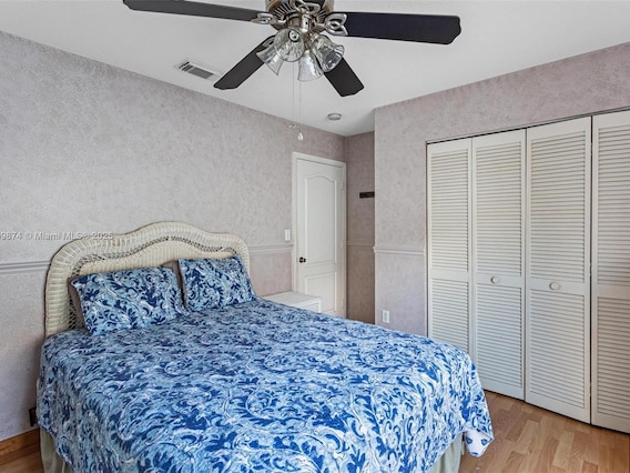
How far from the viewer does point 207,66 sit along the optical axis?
242 centimetres

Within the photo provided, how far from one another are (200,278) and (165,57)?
1.49 metres

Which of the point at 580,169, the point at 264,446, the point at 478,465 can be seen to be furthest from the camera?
the point at 580,169

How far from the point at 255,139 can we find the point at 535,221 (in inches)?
96.1

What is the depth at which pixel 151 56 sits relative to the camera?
2299 mm

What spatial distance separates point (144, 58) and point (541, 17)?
92.8 inches

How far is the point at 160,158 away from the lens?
2.70 meters

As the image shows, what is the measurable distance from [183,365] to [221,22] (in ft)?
5.71

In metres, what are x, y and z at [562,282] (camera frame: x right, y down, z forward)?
(1.66, 0.31, 2.30)

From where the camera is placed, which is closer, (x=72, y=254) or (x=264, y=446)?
(x=264, y=446)

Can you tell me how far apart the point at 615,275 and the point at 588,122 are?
0.97 m

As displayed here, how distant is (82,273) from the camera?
2278 millimetres

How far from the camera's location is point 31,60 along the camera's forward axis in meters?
2.14

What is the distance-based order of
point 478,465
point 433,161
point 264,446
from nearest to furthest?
point 264,446 → point 478,465 → point 433,161

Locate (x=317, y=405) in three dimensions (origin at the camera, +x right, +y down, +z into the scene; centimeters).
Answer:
(1, 57, 118)

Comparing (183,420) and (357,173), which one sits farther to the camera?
(357,173)

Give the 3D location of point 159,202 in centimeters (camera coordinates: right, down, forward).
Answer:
(-117, -26, 270)

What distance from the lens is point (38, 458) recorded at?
81.0 inches

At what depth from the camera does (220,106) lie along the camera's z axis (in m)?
3.07

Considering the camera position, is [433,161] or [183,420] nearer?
[183,420]

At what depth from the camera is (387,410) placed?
1232 mm

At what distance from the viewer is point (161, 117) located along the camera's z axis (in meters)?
2.70

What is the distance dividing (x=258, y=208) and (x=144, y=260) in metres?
1.16
